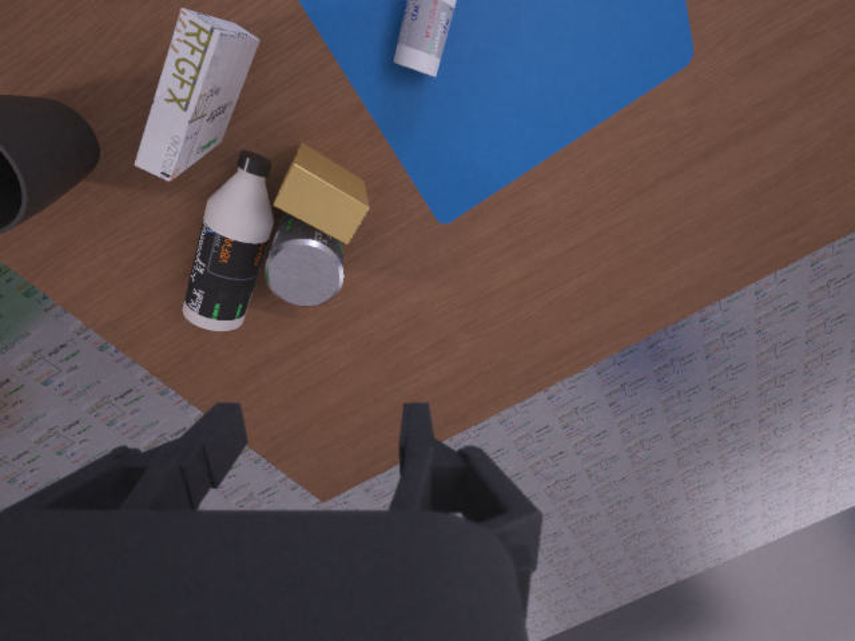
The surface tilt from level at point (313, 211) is 0°.
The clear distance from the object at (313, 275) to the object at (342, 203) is 0.01 m.
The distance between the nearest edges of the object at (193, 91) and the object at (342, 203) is 0.07 m.
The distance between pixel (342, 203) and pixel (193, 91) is 0.14 m.
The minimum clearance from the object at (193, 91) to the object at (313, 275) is 0.09 m.
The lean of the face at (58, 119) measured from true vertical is 6°.
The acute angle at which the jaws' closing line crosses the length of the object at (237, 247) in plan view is 63°.
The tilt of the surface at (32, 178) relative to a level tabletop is 89°.
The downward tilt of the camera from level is 56°.
